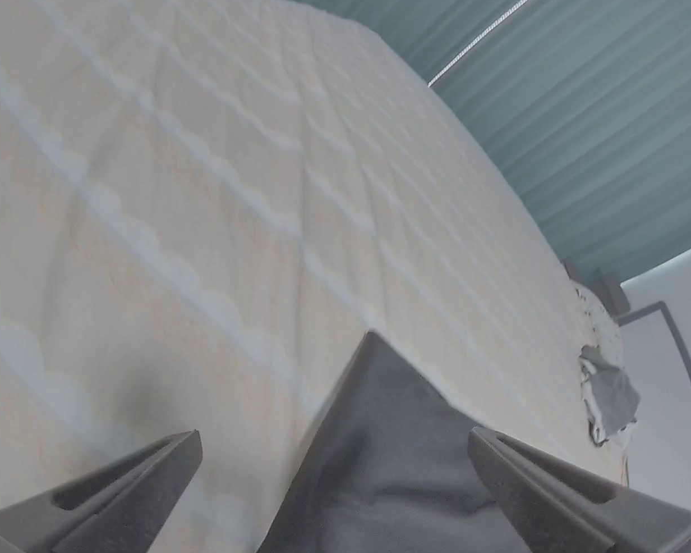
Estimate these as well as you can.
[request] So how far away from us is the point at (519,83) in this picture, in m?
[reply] Roughly 1.154 meters.
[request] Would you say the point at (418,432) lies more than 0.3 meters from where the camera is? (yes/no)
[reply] no
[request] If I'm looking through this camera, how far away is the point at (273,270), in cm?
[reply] Depth: 17.2 centimeters.
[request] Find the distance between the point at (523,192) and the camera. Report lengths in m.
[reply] I'd say 1.478 meters.
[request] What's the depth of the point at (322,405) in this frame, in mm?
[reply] Looks like 153 millimeters.
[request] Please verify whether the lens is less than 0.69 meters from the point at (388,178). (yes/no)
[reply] yes
